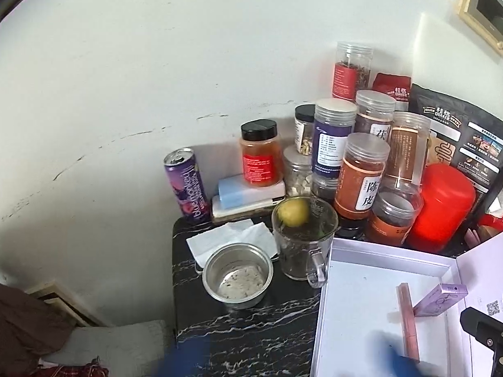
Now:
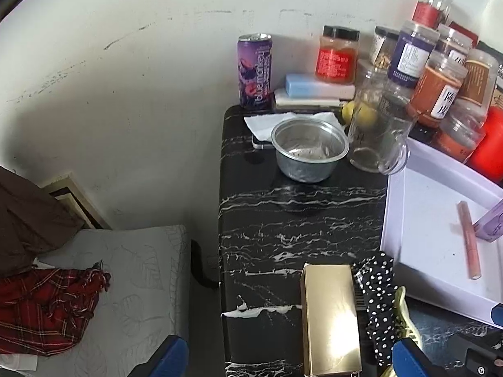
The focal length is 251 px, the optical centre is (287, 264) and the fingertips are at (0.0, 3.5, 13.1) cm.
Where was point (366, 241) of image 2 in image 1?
[299, 356]
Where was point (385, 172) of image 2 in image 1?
[313, 286]
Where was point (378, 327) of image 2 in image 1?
out of view
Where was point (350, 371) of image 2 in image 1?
out of view
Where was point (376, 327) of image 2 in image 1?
out of view
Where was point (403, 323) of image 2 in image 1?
out of view
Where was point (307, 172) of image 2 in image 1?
[240, 305]
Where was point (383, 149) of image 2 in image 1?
[307, 261]
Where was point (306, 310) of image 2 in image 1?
out of view
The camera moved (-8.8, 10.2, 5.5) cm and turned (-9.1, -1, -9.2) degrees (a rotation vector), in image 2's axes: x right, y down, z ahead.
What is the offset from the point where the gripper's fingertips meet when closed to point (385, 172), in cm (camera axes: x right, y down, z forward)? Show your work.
In image 1: (313, 286)
Lens distortion: too large to triangulate
Depth by eye ~ 29.6 cm
Right of the camera ~ 13.0 cm
Down from the camera ~ -12.1 cm
From the fingertips = (right, down, depth) - fingertips = (13.0, -12.1, 29.6) - (0.0, 3.5, 13.1) = (13.0, -15.6, 16.5) cm
Between the fingers? no
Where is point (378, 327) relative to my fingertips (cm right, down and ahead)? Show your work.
In image 1: out of view, so can't triangulate
Depth by eye ~ 19.2 cm
Right of the camera ~ 7.5 cm
Down from the camera ~ 5.2 cm
From the fingertips = (right, down, depth) - fingertips = (7.5, 5.2, 19.2) - (0.0, 3.5, 13.1) = (7.5, 1.7, 6.1) cm
Between the fingers? no
